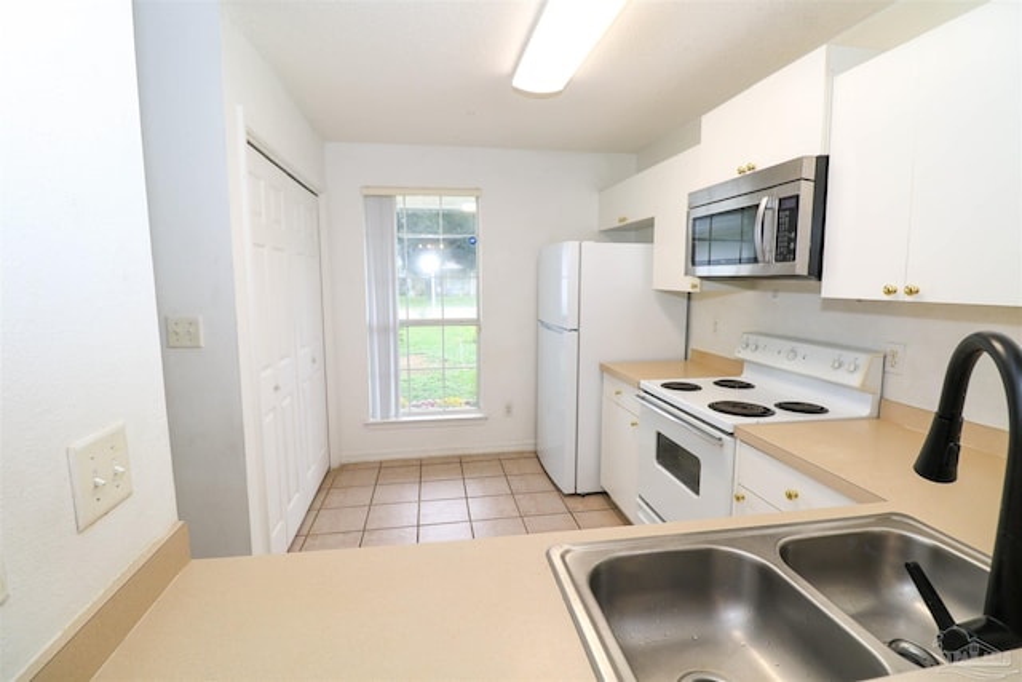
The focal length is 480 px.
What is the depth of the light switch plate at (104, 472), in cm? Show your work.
Edge pixels: (122, 424), (77, 532)
Physical size ≈ 15.6 cm
Apparent size = sqrt((122 - 77)^2 + (532 - 424)^2) = 117 px
Distance = focal length * physical size / apparent size = 480 * 15.6 / 117 = 64.0 cm
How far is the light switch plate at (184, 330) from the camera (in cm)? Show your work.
Edge pixels: (166, 332), (202, 332)
Physical size ≈ 13.4 cm
Apparent size = 202 - 166 = 36 px
Distance = focal length * physical size / apparent size = 480 * 13.4 / 36 = 178.7 cm
